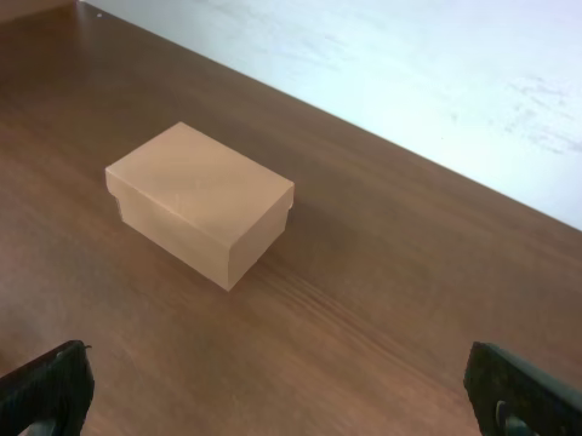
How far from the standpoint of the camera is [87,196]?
0.582 metres

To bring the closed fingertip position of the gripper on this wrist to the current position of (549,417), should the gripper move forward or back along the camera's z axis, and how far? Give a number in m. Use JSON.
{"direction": "back", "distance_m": 0.026}

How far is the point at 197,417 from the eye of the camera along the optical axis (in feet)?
1.338

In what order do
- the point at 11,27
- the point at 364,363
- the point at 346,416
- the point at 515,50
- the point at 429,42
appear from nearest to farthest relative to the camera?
the point at 346,416
the point at 364,363
the point at 515,50
the point at 429,42
the point at 11,27

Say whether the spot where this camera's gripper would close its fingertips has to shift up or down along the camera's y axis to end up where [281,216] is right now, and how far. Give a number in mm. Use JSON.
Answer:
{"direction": "up", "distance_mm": 37}

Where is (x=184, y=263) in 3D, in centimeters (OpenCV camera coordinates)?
(-14.3, 6.1, 52.9)

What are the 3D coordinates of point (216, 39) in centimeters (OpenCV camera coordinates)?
(-16.5, -39.7, 86.5)

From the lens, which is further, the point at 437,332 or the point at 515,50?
the point at 515,50

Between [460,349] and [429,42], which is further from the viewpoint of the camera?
[429,42]

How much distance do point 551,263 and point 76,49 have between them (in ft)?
3.338

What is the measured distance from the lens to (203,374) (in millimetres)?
437

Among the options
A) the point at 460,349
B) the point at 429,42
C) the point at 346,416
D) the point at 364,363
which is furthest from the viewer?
the point at 429,42

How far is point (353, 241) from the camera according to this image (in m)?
0.601

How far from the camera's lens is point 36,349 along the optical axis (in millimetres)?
427

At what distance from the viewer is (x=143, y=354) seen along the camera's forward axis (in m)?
0.442

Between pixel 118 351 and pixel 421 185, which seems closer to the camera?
pixel 118 351

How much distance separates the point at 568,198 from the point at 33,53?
1.073m

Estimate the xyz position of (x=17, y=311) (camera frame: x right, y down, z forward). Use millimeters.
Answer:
(-320, 110, 451)

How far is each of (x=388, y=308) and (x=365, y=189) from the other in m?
0.229

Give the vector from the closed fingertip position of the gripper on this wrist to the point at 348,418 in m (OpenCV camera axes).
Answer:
(0.065, 0.185, 0.335)

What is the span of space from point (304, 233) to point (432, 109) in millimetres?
336

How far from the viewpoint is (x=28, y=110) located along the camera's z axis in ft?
2.259

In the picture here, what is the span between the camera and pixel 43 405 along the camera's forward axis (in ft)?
0.246

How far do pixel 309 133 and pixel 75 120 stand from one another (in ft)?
1.405

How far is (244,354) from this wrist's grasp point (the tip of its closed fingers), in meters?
0.389

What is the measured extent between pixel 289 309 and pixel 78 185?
0.373 m

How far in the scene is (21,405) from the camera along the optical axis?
0.069 meters
